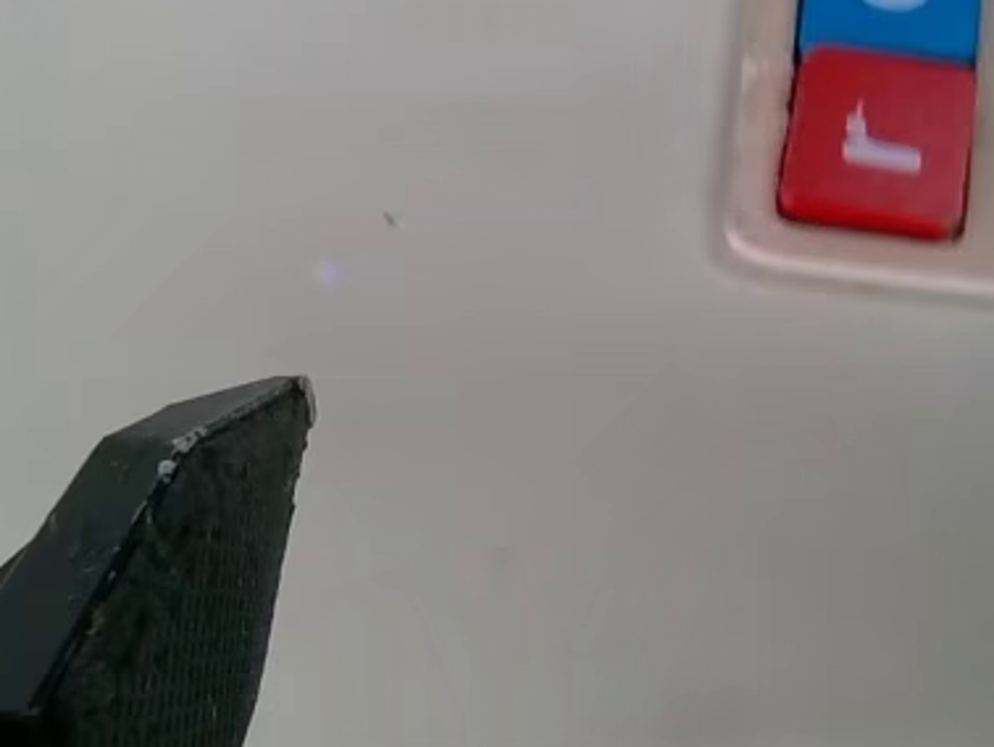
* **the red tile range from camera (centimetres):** 16.9
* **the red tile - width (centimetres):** 2.9
